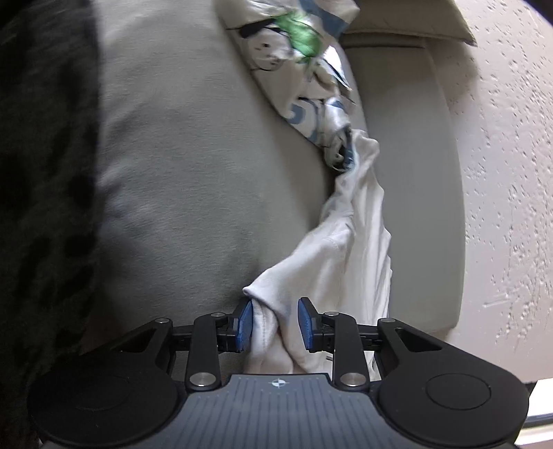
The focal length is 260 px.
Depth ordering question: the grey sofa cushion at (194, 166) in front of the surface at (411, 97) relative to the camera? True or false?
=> True
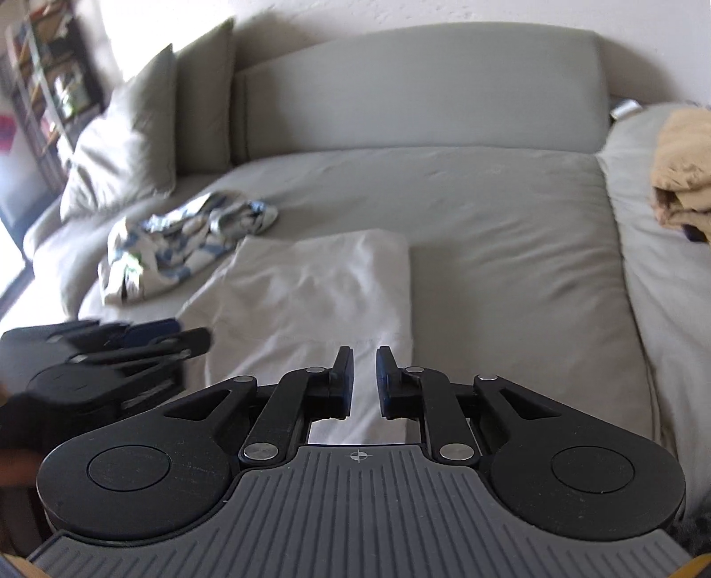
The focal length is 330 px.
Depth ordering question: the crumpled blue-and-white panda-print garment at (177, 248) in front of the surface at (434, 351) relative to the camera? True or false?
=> False
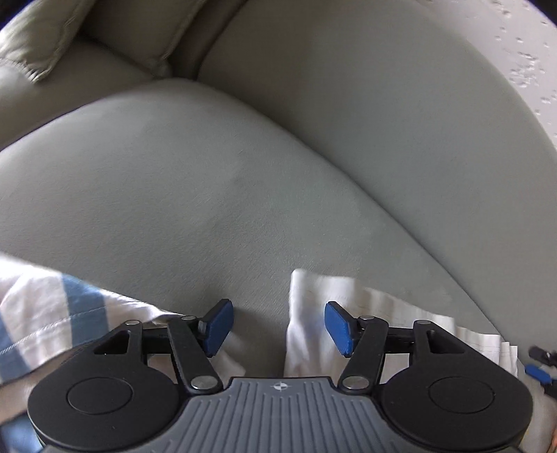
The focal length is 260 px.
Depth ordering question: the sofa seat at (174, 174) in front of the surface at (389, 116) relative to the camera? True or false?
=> True
